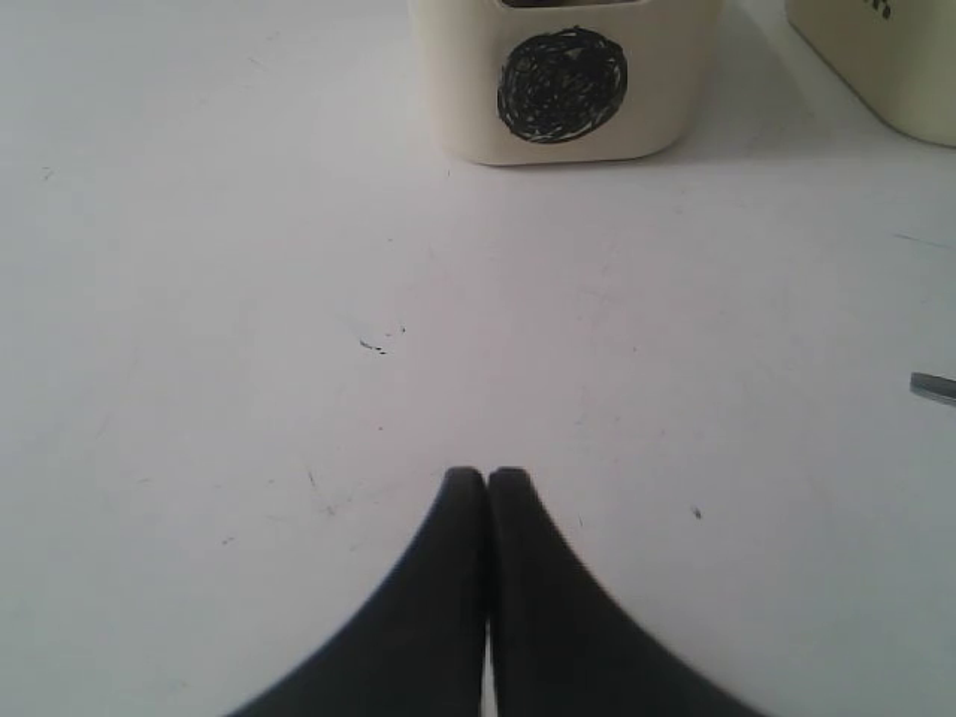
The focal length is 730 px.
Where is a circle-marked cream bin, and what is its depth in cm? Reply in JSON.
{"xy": [569, 82], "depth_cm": 38.3}
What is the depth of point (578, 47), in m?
0.368
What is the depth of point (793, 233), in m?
0.373
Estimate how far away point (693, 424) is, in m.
0.286
